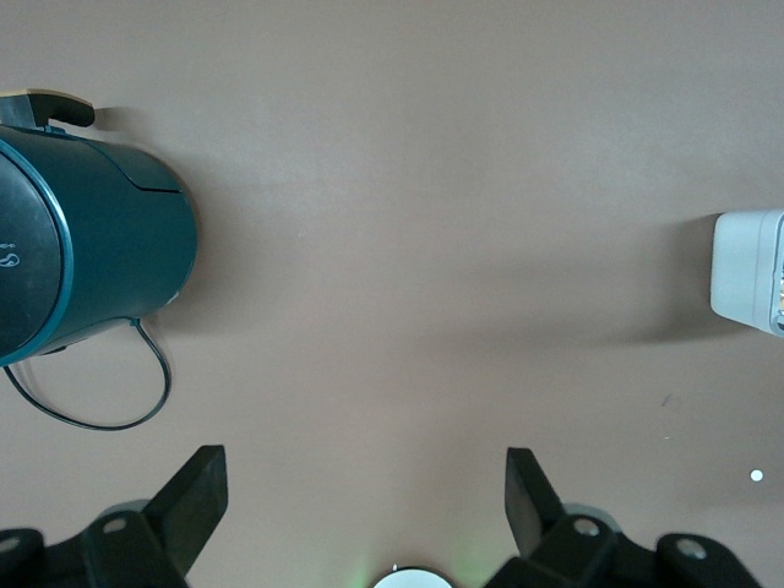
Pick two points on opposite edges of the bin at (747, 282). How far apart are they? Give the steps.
Real span ≈ 14.0 cm
Opposite edges: (746, 211), (746, 325)
Span in pixels = 325 - 211 = 114 px
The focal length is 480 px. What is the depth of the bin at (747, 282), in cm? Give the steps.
Distance = focal length * real span / span in pixels = 480 * 14.0 / 114 = 58.9 cm
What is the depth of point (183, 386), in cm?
67.9
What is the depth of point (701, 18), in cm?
59.3
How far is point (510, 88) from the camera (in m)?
0.608
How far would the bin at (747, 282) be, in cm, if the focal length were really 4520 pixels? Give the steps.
Distance = focal length * real span / span in pixels = 4520 * 14.0 / 114 = 555.1 cm
